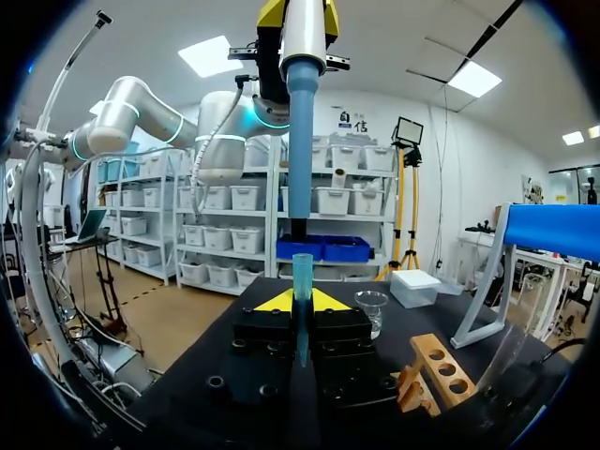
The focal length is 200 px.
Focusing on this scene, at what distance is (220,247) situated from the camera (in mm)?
1880

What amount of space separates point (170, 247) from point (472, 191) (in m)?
4.327

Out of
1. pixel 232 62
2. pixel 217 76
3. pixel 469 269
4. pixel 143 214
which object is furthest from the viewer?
pixel 143 214

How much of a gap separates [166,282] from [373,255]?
2434 millimetres

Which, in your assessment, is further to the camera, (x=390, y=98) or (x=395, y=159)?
(x=390, y=98)

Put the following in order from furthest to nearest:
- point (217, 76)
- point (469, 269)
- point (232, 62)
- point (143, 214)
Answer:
point (143, 214) → point (469, 269) → point (217, 76) → point (232, 62)

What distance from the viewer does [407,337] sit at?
0.300 m

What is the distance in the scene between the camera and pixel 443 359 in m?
0.131

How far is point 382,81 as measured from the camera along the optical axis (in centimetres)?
189.4

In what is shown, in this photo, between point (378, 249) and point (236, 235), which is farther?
point (378, 249)

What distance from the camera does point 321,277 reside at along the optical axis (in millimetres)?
1940

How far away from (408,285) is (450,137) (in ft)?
9.328

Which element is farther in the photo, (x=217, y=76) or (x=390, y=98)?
(x=390, y=98)

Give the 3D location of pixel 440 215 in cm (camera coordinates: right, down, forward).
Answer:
(176.8, -4.6, 213.7)

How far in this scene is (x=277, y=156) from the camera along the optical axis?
1784 mm

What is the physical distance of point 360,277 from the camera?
2.022m

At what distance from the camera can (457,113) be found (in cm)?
206.6

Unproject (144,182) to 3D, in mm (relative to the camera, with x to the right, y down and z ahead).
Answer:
(-2546, -582, 2368)

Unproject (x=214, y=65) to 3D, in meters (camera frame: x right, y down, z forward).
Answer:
(-1.019, -1.740, 1.562)

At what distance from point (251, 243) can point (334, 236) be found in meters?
0.947

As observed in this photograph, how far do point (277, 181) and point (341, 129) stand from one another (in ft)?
3.686

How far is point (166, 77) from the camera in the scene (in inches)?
62.26

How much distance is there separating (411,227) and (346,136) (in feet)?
4.470
